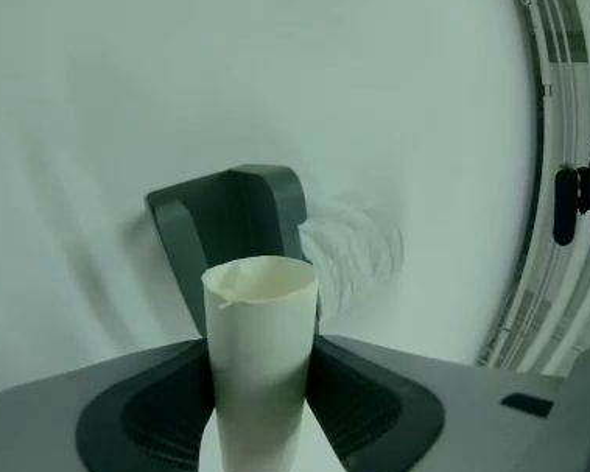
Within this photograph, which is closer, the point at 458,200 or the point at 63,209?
the point at 63,209

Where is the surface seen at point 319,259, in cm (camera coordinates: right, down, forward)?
(1.8, 1.7, 17.1)

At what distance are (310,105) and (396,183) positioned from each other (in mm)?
175

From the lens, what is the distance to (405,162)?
33.1cm

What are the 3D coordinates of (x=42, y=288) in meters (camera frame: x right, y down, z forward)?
(-0.222, 0.051, 0.135)

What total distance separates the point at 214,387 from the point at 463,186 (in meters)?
0.57

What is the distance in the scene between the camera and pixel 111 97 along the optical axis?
132 millimetres

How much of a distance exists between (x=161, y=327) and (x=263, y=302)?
0.676 feet

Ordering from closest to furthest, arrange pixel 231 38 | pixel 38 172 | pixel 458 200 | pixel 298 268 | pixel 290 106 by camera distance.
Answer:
pixel 298 268
pixel 38 172
pixel 231 38
pixel 290 106
pixel 458 200

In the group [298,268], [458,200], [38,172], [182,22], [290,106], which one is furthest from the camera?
[458,200]

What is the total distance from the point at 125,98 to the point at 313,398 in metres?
0.23

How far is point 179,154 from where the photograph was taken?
175mm

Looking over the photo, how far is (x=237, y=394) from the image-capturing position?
2.88 inches

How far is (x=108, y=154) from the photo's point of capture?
0.473 feet

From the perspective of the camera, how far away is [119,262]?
0.17 m

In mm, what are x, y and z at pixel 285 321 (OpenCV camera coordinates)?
(-2, 27, 71)

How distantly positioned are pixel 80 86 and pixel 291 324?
0.22 meters

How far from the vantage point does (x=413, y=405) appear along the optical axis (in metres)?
0.05

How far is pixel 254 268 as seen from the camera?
9.3 cm

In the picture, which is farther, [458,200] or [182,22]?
[458,200]

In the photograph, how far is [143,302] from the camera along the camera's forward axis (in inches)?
7.61

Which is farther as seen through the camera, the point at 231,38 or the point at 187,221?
the point at 231,38

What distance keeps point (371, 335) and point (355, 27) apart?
18.76 inches
